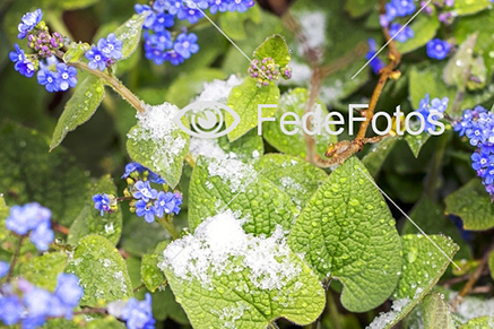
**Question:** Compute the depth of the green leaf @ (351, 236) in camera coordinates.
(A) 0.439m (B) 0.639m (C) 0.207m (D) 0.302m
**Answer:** (D) 0.302m

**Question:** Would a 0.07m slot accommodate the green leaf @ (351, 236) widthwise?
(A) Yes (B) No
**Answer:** (A) Yes

